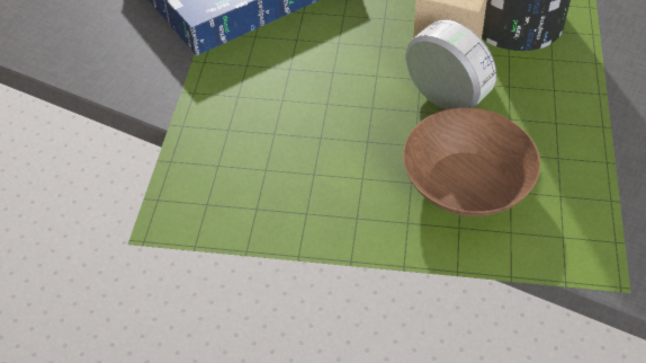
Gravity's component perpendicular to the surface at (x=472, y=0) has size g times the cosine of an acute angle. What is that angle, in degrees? 0 degrees.
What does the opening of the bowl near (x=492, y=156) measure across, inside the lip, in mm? 115 mm.
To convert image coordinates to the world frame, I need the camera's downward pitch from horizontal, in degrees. 51 degrees.
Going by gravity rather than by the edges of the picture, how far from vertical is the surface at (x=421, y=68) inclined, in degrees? 0 degrees.
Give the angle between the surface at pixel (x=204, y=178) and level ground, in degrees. 0 degrees.
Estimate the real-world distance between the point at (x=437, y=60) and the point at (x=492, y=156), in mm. 100 mm.
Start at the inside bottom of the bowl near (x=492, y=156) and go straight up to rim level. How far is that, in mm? 33 mm.
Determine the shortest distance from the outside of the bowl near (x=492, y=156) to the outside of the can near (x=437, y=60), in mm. 8 mm.
